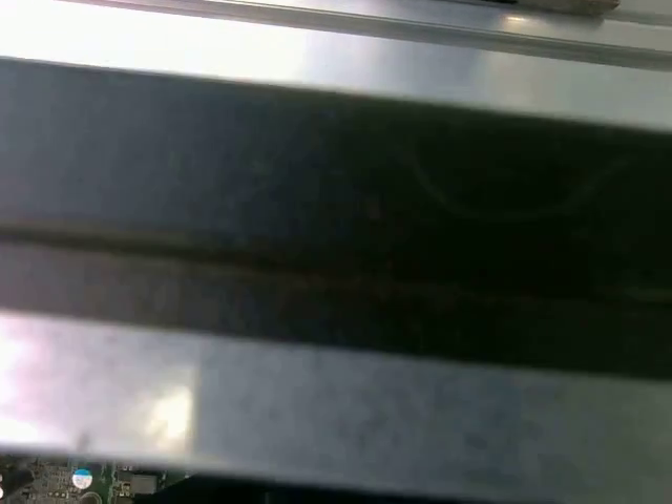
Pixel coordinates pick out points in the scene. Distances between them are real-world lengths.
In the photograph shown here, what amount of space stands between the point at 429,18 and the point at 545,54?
58 mm

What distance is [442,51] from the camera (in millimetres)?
196

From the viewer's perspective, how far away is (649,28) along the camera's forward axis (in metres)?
0.197

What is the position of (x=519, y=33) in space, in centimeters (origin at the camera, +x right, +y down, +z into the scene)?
(8.7, -10.7, 19.6)

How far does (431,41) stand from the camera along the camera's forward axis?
0.644 ft

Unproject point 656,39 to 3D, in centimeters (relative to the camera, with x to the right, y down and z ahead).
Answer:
(15.3, -10.4, 19.6)

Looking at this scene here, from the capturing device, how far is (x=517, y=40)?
196 mm

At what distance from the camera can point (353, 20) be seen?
19.7 centimetres

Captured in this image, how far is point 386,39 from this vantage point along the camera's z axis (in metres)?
0.196

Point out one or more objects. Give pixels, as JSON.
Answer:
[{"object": "blurred grey metal case wall", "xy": [336, 390]}]

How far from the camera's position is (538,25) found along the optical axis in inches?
7.71

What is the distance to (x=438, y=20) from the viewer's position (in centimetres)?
19.6
